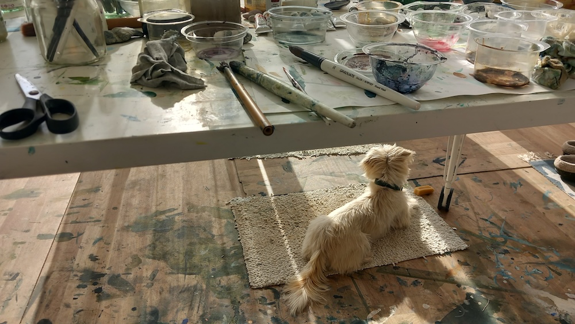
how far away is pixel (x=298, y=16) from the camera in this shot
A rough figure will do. 115 cm
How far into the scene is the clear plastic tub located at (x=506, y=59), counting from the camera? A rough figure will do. 98 cm
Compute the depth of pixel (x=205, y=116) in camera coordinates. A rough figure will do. 87 cm
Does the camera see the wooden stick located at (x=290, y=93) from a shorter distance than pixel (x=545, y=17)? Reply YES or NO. YES
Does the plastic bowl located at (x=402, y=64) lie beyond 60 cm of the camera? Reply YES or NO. YES
